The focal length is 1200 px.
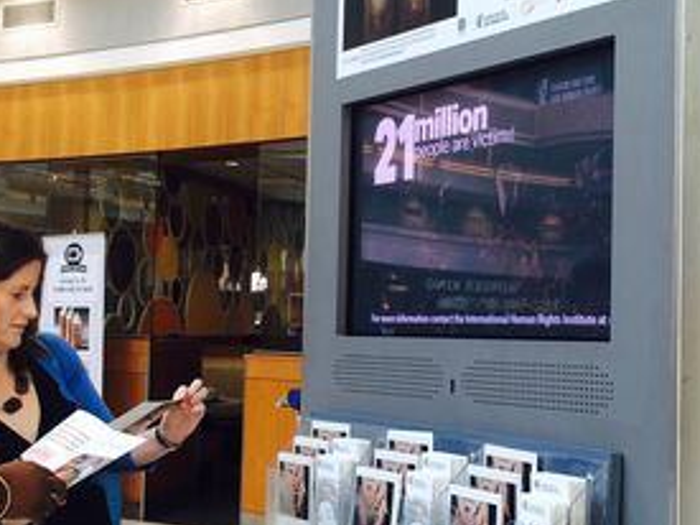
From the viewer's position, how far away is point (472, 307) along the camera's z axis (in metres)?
1.78

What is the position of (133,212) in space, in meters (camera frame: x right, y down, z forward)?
(-1.49, -0.35, 8.55)

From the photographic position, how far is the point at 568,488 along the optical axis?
4.80 feet

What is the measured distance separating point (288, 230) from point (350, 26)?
20.3 feet

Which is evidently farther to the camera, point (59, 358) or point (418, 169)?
point (59, 358)

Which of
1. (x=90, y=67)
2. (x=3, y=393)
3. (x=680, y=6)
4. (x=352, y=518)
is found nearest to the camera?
(x=680, y=6)

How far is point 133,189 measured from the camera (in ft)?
28.1

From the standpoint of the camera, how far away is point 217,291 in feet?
28.1

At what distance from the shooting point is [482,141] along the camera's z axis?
5.80 feet

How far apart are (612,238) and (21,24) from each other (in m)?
8.26

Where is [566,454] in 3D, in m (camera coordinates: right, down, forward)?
(0.28, 0.25, 1.53)

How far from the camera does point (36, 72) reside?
8.97 m

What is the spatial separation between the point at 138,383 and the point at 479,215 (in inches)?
259

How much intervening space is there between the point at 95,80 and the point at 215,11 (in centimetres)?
123

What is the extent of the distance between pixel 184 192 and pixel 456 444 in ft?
23.1

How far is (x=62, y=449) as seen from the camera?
2.01m

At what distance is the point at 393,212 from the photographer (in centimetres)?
194

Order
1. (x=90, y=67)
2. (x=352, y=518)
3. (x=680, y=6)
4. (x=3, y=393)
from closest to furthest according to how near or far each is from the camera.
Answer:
(x=680, y=6)
(x=352, y=518)
(x=3, y=393)
(x=90, y=67)

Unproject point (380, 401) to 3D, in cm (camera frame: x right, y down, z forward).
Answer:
(5, 22, 191)

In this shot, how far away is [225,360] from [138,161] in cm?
151

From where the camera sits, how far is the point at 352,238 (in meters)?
2.03

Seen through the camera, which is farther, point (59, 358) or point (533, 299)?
point (59, 358)
